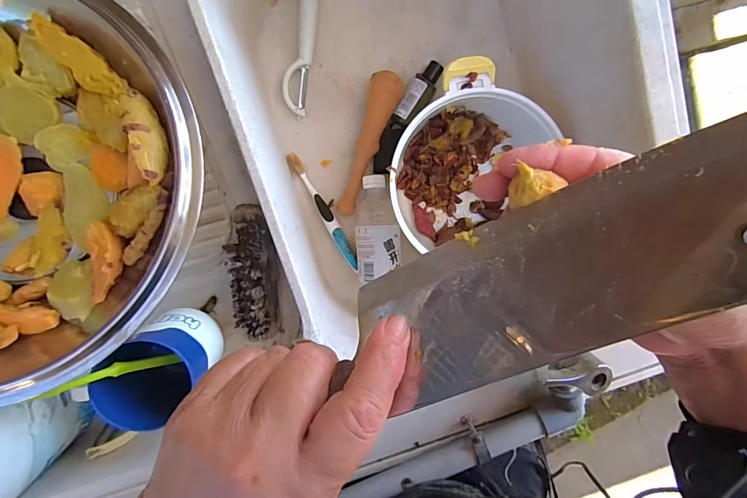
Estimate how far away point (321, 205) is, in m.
0.53
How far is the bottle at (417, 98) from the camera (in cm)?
52.9
